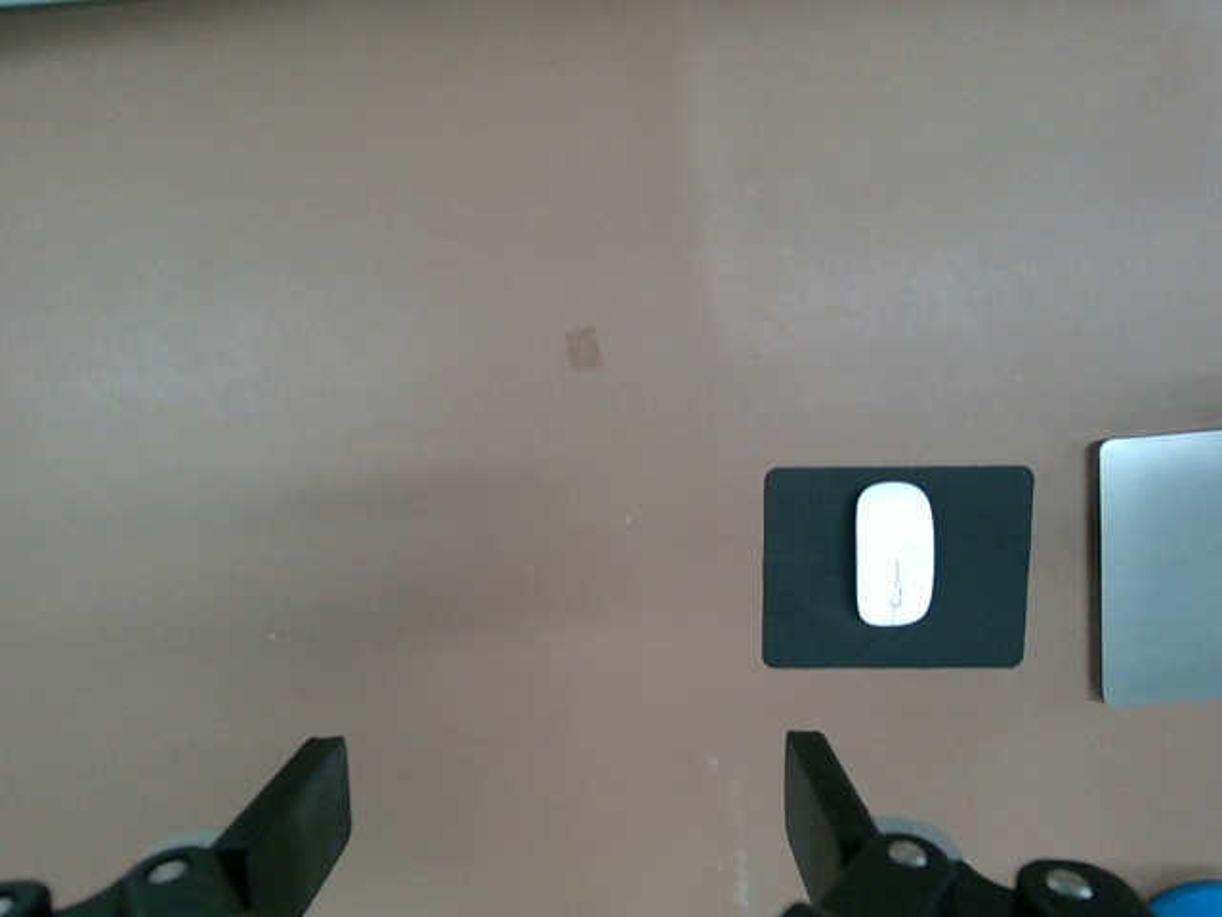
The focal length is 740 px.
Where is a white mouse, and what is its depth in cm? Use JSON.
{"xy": [892, 511], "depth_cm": 56.7}
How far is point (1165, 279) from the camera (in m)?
0.547
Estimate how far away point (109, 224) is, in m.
0.570
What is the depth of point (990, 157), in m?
0.541
